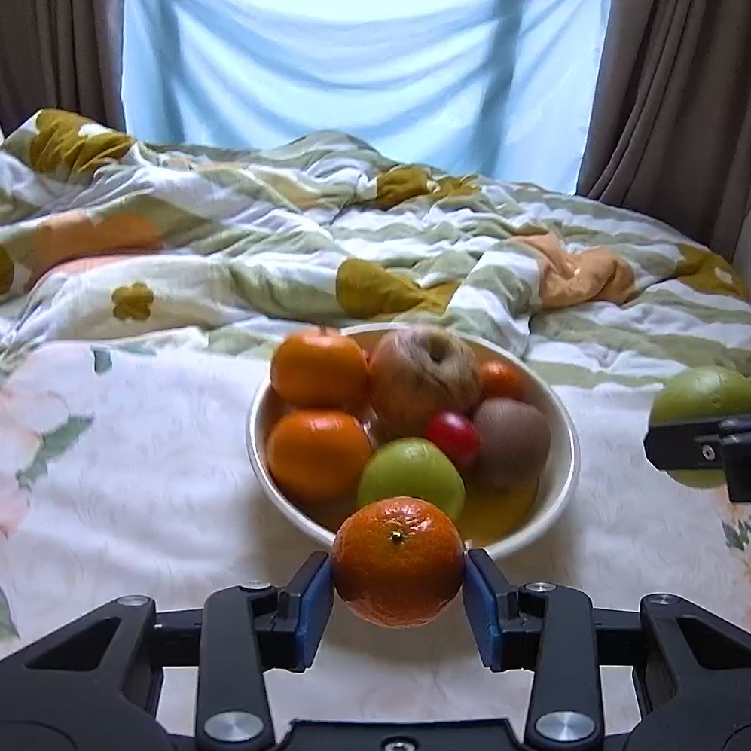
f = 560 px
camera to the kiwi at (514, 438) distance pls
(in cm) 31.0
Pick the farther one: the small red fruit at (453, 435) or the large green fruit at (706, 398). small red fruit
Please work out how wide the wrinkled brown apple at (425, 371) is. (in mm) 65
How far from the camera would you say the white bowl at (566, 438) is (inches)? 12.9
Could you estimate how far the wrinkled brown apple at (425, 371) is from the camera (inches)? 12.2
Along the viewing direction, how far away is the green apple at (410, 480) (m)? 0.271
